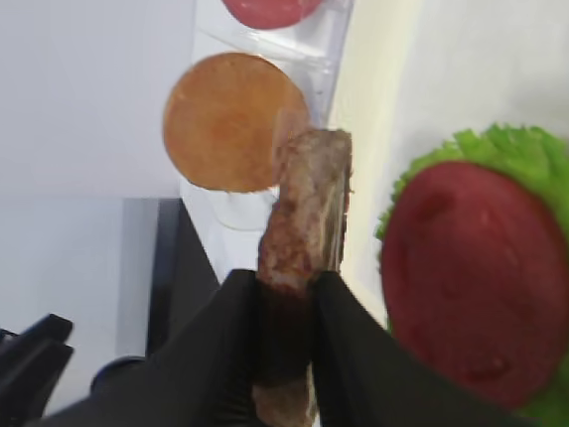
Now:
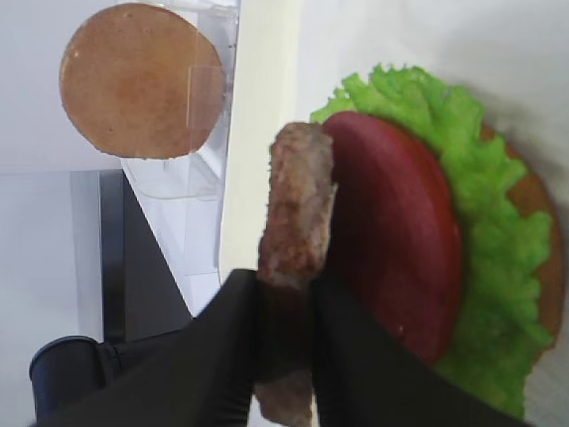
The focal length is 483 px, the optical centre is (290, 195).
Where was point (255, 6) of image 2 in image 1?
[354, 60]
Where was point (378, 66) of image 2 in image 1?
[495, 123]
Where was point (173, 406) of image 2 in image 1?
on the gripper
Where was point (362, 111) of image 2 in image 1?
[472, 162]
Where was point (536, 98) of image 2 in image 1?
out of view
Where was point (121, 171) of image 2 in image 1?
[179, 200]
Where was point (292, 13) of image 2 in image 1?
[388, 67]
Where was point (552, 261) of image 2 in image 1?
out of view
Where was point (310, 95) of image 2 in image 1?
[402, 143]
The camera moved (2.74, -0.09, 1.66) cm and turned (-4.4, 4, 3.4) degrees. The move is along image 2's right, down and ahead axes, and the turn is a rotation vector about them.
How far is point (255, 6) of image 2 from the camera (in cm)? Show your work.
Match in image 1: (354, 60)
Lens distortion: small
Without the rotation = (354, 60) rotated by (4.4, -4, -3.4) degrees = (312, 17)
Parallax in x = 312 - 255 = 57 px
Pixels from centre = 312 - 290 = 22 px
Depth = (focal length * move right - pixels from centre * move ahead) / parallax = (483 * 2.74 - 22 * 1.66) / 57 = (1323.42 - 36.52) / 57 = 1286.9 / 57 = 22.6 cm
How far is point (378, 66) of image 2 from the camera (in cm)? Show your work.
Match in image 1: (495, 123)
Lens distortion: small
Without the rotation = (495, 123) rotated by (4.4, -4, -3.4) degrees = (453, 76)
Parallax in x = 453 - 378 = 75 px
Pixels from centre = 453 - 290 = 163 px
Depth = (focal length * move right - pixels from centre * move ahead) / parallax = (483 * 2.74 - 163 * 1.66) / 75 = (1323.42 - 270.58) / 75 = 1052.84 / 75 = 14.0 cm
